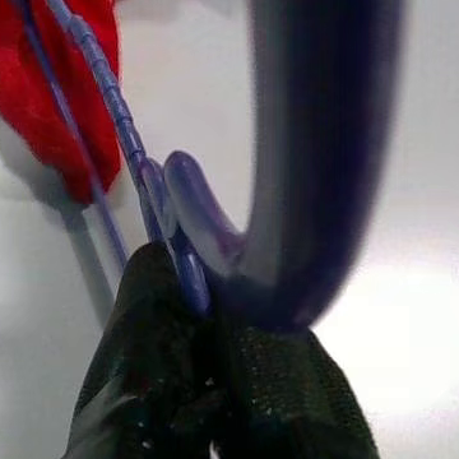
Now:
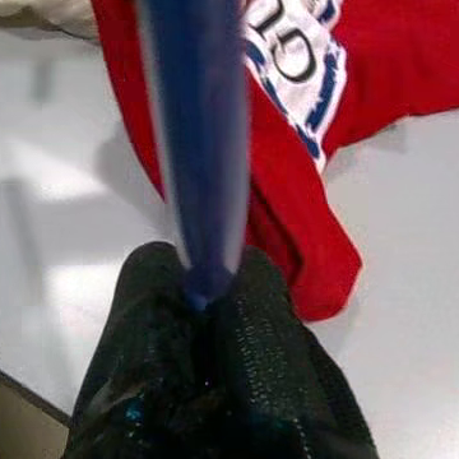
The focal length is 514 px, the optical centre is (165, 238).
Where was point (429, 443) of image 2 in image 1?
hidden
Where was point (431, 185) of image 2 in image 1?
hidden
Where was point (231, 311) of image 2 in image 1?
on the gripper
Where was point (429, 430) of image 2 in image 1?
hidden
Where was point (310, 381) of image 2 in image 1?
on the gripper
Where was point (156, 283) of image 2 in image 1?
on the gripper
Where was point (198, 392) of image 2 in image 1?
on the gripper
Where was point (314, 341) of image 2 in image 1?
on the gripper
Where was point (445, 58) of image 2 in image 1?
out of view
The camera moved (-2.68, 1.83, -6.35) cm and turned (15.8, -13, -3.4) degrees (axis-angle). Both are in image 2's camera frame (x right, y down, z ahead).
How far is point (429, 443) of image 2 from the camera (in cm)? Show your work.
Match in image 1: hidden, so can't triangulate
Estimated depth ≈ 21.2 cm
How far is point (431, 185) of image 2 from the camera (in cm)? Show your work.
Match in image 1: hidden, so can't triangulate
Estimated depth ≈ 30.4 cm
